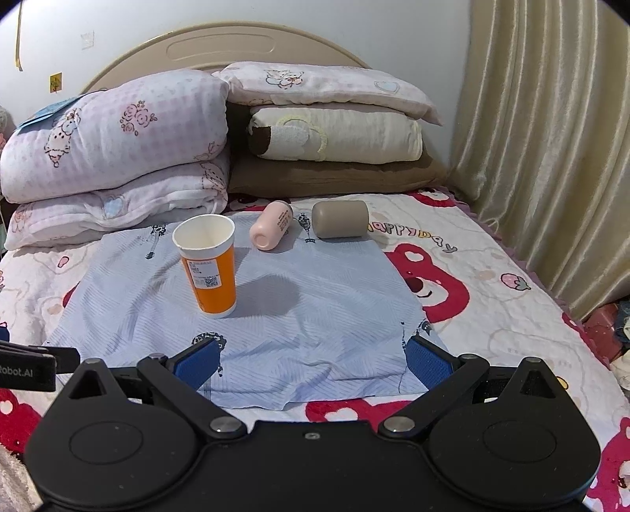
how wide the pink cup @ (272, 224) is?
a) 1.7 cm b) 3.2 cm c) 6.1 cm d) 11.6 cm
c)
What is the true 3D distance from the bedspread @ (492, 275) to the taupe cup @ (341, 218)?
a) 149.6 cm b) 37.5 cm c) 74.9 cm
b)
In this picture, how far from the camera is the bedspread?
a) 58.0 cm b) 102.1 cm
a)
